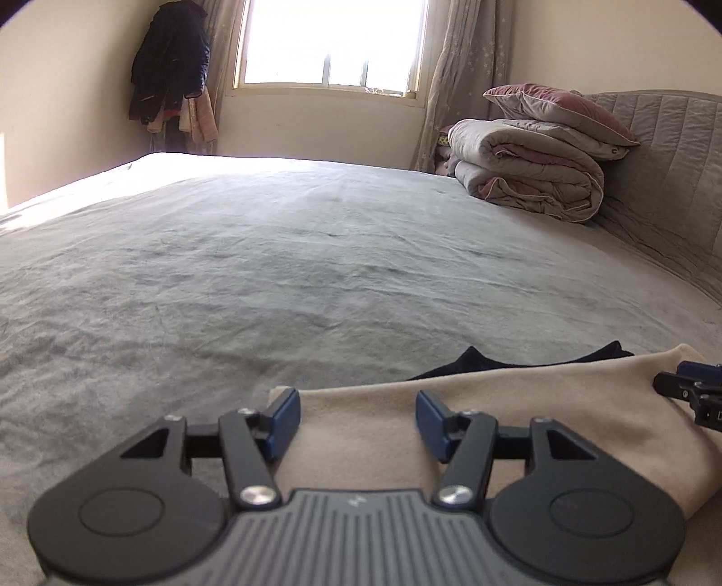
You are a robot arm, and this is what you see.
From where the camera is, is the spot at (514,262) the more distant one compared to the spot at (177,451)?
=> Yes.
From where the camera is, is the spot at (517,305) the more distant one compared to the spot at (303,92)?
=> No.
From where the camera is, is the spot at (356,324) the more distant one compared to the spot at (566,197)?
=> No.
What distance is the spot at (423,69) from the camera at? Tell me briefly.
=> 1.932 meters or so.
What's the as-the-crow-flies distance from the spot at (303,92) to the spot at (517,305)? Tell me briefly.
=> Around 2.419 meters.
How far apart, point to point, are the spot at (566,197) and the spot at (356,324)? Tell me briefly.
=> Around 1.054 meters, point to point.
